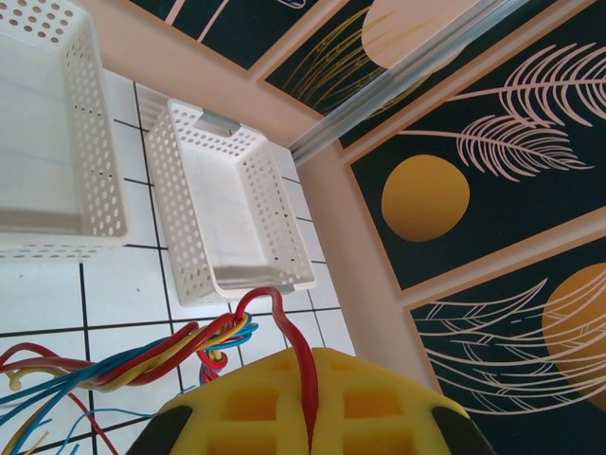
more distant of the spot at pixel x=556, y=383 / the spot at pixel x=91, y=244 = spot at pixel x=556, y=383
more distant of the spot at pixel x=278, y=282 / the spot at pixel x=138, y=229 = spot at pixel x=278, y=282
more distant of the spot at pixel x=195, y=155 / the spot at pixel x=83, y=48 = spot at pixel x=195, y=155
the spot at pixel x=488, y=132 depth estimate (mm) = 691
